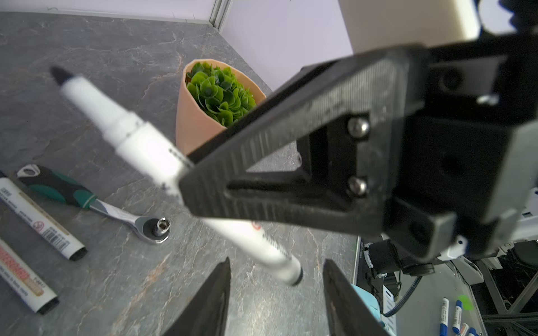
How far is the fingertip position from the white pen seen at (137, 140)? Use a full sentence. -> The white pen seen at (137, 140) sits 8.0 centimetres from the gripper's fingertips.
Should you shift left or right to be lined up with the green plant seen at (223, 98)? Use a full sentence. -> The side of the gripper that the green plant seen at (223, 98) is on is the left.
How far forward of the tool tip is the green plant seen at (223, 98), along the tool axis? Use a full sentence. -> The green plant seen at (223, 98) lies ahead of the gripper tips, along the gripper axis, by 21.5 centimetres.
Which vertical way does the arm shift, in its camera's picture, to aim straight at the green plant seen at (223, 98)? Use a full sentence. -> In the wrist camera frame, the gripper points at the green plant seen at (223, 98) by going up.
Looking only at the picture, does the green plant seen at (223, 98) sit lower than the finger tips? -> No.
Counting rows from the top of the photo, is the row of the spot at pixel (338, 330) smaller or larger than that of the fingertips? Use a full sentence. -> The row number is larger for the spot at pixel (338, 330).
